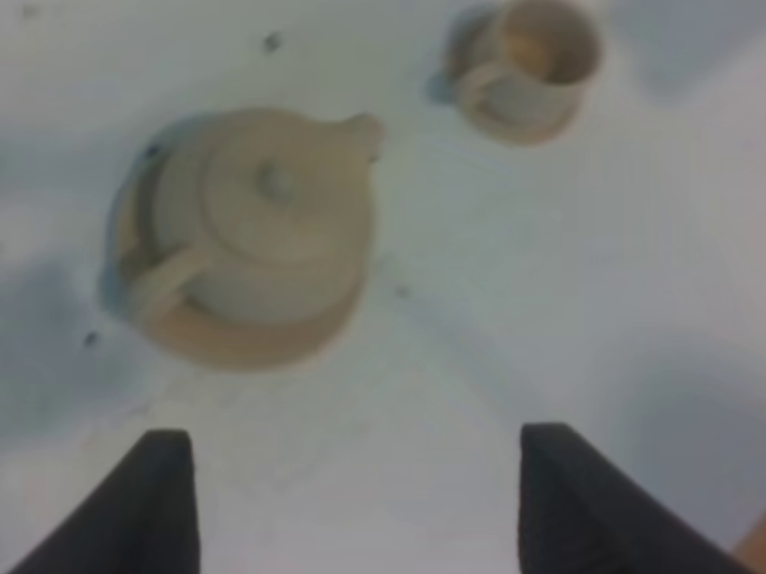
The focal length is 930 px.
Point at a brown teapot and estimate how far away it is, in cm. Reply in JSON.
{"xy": [264, 215], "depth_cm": 36.4}
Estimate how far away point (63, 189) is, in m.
0.392
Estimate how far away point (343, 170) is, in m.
0.392
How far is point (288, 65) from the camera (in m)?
0.436
